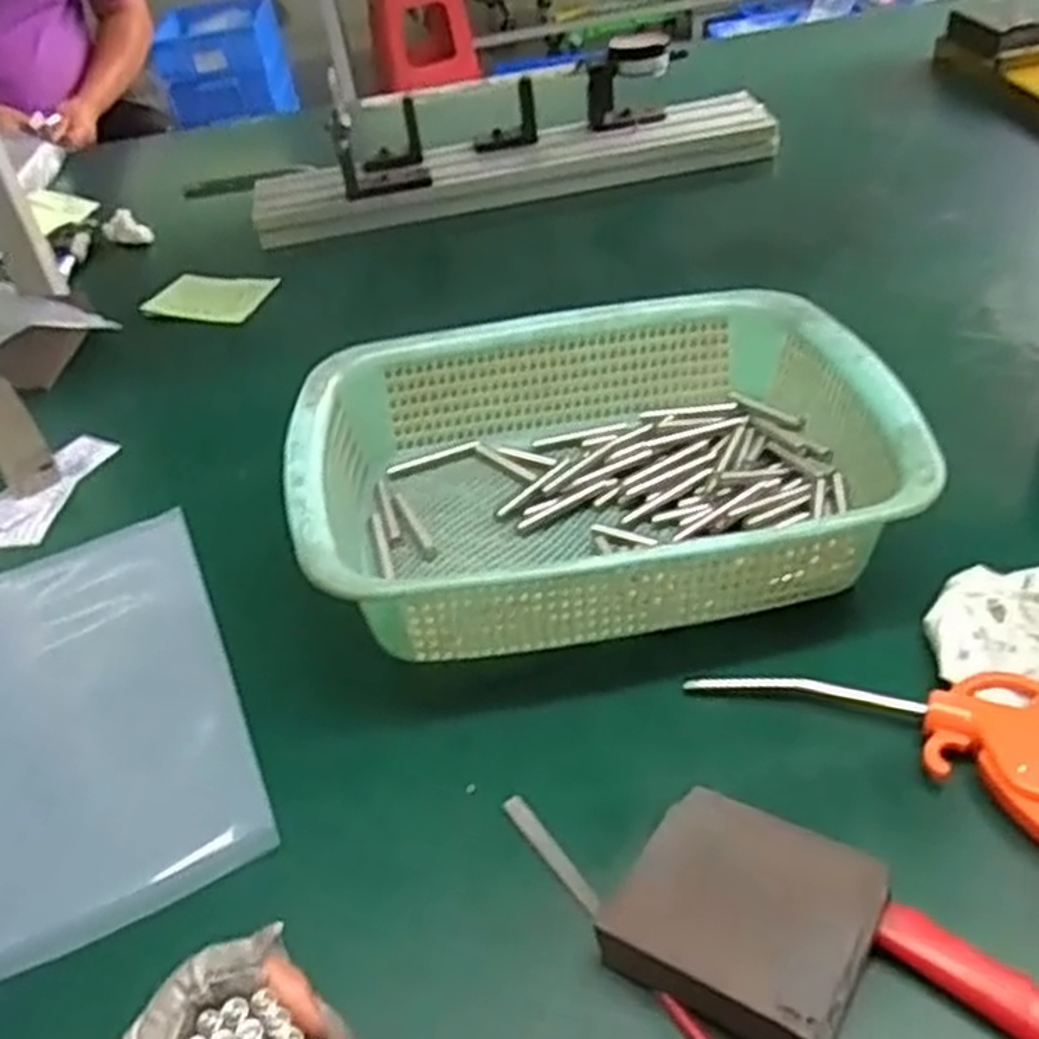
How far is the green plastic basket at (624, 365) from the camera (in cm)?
51.7
